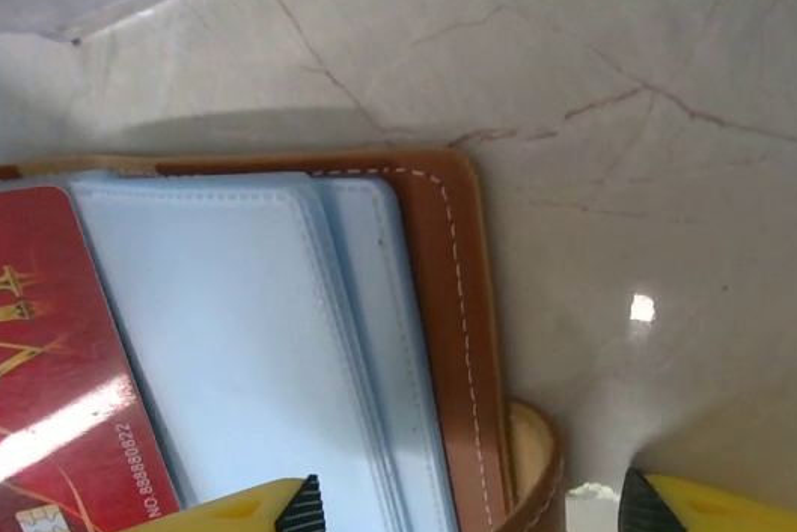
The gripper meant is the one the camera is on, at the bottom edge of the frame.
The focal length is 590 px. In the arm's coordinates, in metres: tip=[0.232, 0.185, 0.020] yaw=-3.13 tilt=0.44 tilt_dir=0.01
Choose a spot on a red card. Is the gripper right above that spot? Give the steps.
Red card: pixel (47, 376)
Going straight down, the gripper lands at: (486, 481)
Offset right in the image ≈ -0.091 m
Offset up in the image ≈ 0.004 m
Image right, in the arm's axes = (cos(yaw), sin(yaw)) = (cos(-3.13), sin(-3.13)) = (-1.000, -0.012)
Image up, in the arm's axes = (-sin(yaw), cos(yaw)) = (0.012, -1.000)
Move = offset right × image right + offset up × image up = -0.091 × (-1.000, -0.012) + 0.004 × (0.012, -1.000) = (0.091, -0.003) m
Goal = tip + move = (0.232, 0.185) + (0.091, -0.003) = (0.323, 0.182) m
Distance to move = √(0.091² + (-0.003)²) = 0.091 m
Lined up (within 0.02 m)? 0.091 ≥ 0.02, so no
